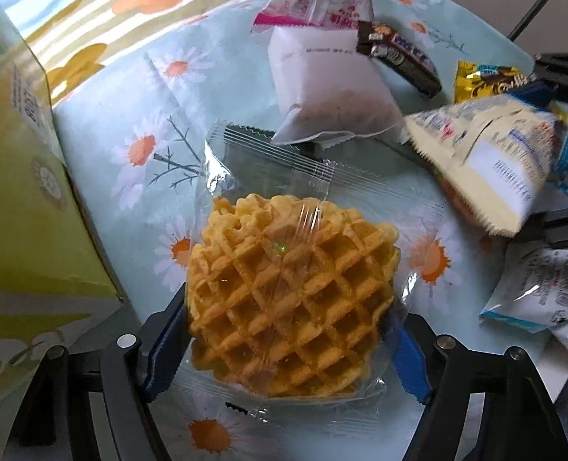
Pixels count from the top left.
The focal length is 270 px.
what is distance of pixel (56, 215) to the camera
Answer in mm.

It's 95 millimeters away.

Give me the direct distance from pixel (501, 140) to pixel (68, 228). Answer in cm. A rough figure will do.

My estimate is 21 centimeters.

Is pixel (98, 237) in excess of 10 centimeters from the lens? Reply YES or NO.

YES

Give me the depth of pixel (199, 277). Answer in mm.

It's about 90 millimeters away.

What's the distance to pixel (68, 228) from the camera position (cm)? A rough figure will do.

Estimated at 10 centimeters.

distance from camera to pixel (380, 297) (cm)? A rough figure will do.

It's 9 centimeters away.

